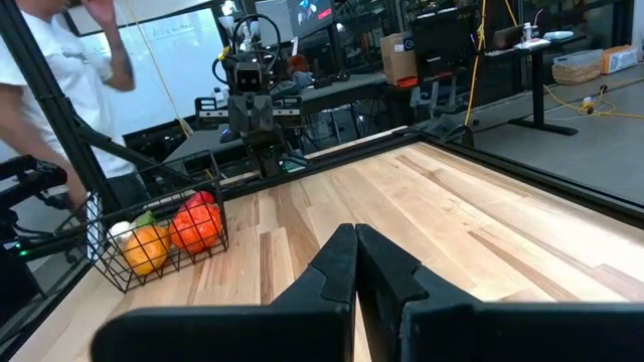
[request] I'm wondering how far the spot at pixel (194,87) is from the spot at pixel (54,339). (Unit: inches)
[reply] approx. 122.9 inches
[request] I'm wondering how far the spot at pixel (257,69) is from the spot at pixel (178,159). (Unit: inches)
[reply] approx. 23.6 inches
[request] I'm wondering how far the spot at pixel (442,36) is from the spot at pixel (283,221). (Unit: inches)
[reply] approx. 93.3 inches
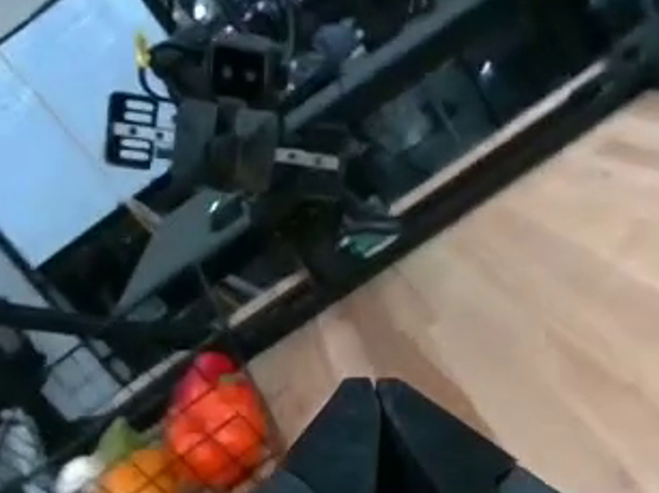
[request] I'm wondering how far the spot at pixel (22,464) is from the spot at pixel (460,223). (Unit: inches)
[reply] approx. 20.6 inches
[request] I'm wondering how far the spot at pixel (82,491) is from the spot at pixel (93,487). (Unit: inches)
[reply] approx. 0.8 inches
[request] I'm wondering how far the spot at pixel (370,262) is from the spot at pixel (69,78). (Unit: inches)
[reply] approx. 114.6 inches
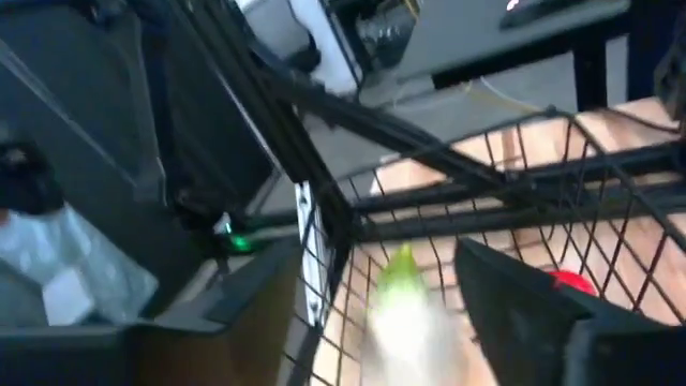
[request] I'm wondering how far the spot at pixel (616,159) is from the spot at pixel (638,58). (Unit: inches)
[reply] approx. 11.1 inches
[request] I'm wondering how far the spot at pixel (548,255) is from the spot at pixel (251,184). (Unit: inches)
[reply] approx. 98.5 inches
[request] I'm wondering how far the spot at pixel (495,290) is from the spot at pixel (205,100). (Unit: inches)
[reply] approx. 100.1 inches
